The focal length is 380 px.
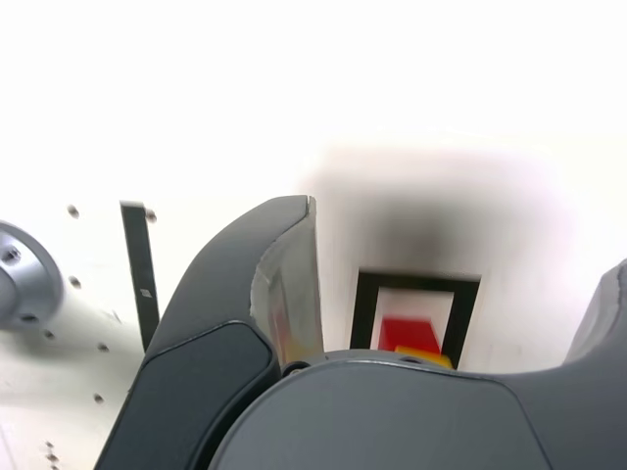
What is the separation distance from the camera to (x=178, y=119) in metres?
0.27

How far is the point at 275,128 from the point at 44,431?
0.41 metres

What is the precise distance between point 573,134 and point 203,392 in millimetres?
292

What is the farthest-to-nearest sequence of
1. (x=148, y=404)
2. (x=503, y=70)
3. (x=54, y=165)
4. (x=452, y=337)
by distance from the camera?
1. (x=452, y=337)
2. (x=54, y=165)
3. (x=503, y=70)
4. (x=148, y=404)

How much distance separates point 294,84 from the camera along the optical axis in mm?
258

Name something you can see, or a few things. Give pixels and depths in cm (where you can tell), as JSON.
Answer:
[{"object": "yellow cube", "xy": [425, 354]}, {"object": "black strip", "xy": [141, 268], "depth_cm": 32.1}, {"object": "red cube", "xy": [408, 333], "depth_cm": 30.8}]

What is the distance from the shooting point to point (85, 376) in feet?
1.22

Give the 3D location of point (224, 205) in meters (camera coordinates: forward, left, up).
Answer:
(0.294, 0.066, 0.023)

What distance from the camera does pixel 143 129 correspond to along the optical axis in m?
0.28

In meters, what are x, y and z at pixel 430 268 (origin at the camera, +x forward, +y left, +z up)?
(0.304, -0.095, -0.026)

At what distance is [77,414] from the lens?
1.289 ft

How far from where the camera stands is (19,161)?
29.1 cm

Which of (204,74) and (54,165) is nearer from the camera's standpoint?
(204,74)

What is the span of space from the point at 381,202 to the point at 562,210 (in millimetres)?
133

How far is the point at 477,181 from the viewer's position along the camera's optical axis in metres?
0.28

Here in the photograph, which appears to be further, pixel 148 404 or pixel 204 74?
pixel 204 74

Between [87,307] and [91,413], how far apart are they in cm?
13.3

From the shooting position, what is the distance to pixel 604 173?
0.27 m
